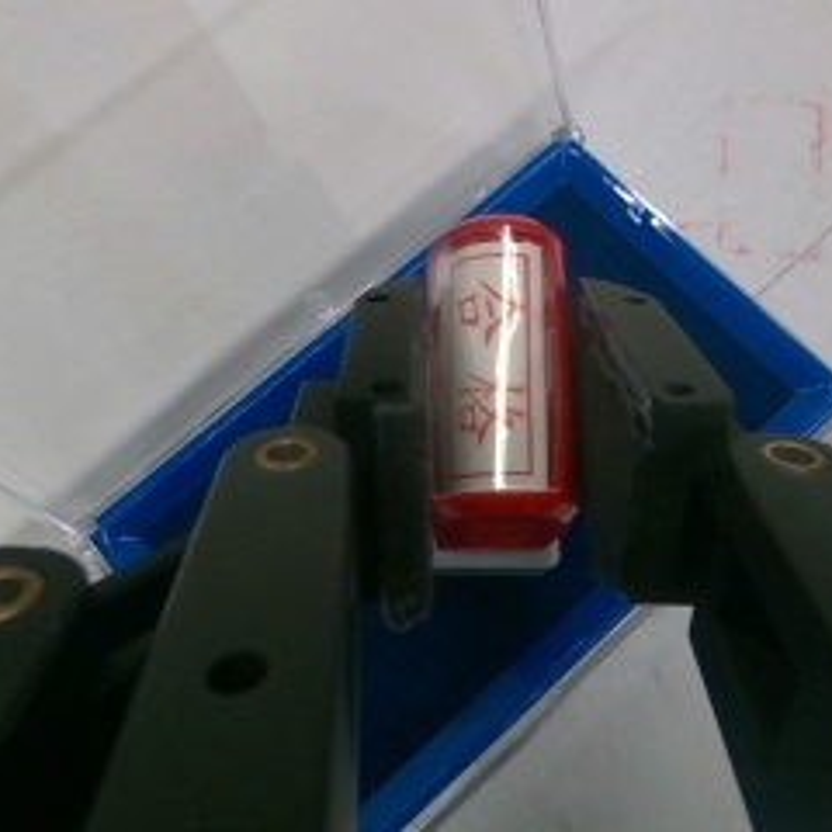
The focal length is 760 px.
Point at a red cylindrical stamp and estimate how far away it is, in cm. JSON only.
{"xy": [500, 372], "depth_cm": 10.4}
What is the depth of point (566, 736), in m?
0.15
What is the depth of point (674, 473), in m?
0.08
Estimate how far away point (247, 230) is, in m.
0.18
